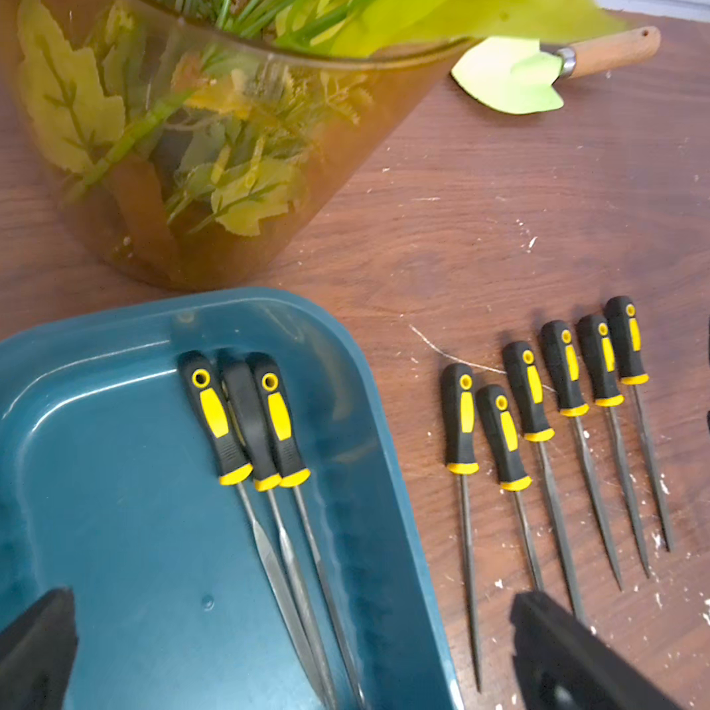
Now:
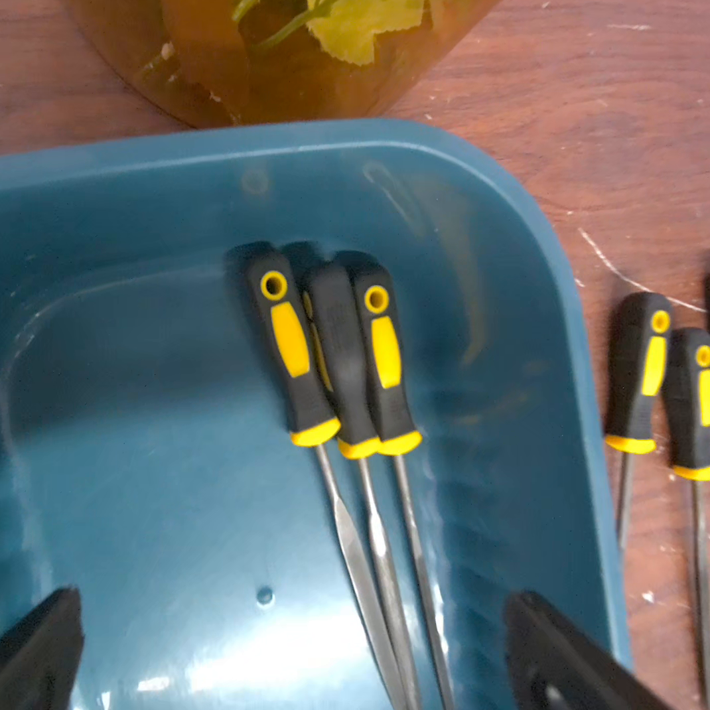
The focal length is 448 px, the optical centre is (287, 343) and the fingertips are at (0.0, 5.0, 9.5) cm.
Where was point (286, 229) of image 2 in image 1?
[211, 341]
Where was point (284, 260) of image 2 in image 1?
[207, 361]
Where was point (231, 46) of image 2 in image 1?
[166, 238]
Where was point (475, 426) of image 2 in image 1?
[347, 462]
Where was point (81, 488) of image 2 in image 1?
[72, 527]
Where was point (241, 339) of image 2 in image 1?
[181, 414]
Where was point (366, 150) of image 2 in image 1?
[252, 301]
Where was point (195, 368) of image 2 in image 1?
[151, 436]
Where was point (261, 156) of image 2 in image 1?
[189, 310]
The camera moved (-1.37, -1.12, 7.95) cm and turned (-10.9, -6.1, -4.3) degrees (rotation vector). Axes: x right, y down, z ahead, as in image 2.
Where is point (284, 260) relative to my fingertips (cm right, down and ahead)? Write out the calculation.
Same point in image 1: (207, 361)
Lens distortion: small
Corrected for the turn = (207, 361) rotated by (10.9, 6.1, 4.3) degrees = (257, 271)
Disparity in x = 257 - 284 = -27 px
Pixels from centre = 257 - 287 = -30 px
Depth = (focal length * move right - pixels from centre * move ahead) / disparity = (448 * (-1.37) - (-30) * 7.95) / (-27) = (-613.76 - (-238.5)) / (-27) = -375.26 / (-27) = 13.9 cm
Right of the camera ≈ -0.1 cm
Down from the camera ≈ -2.4 cm
From the fingertips = (right, down, depth) - fingertips = (-0.1, -2.4, 13.9) - (0.0, 5.0, 9.5) = (-0.1, -7.4, 4.4) cm
Between the fingers? no
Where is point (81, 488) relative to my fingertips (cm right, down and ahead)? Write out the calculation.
Same point in image 1: (72, 527)
Lens distortion: small, but non-square pixels can throw off triangulation
Estimated depth ≈ 14.2 cm
Right of the camera ≈ -6.5 cm
Down from the camera ≈ 4.3 cm
From the fingertips = (right, down, depth) - fingertips = (-6.5, 4.3, 14.2) - (0.0, 5.0, 9.5) = (-6.5, -0.7, 4.7) cm
Between the fingers? no
